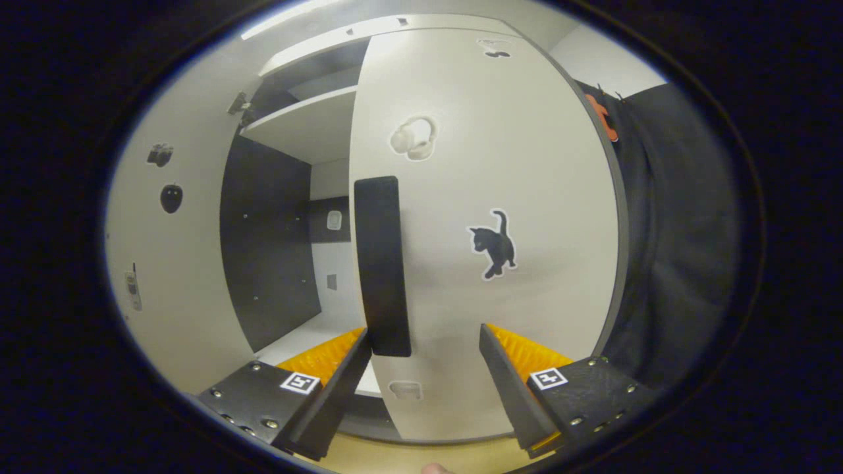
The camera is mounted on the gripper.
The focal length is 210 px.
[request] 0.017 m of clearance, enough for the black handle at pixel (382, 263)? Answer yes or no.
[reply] no
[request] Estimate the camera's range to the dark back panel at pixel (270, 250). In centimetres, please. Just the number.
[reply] 33.6
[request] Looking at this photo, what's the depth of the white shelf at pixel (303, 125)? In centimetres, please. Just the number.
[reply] 27.9
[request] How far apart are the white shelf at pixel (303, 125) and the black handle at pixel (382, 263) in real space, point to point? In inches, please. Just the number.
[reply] 13.8
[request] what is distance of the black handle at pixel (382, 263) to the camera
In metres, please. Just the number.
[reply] 0.133
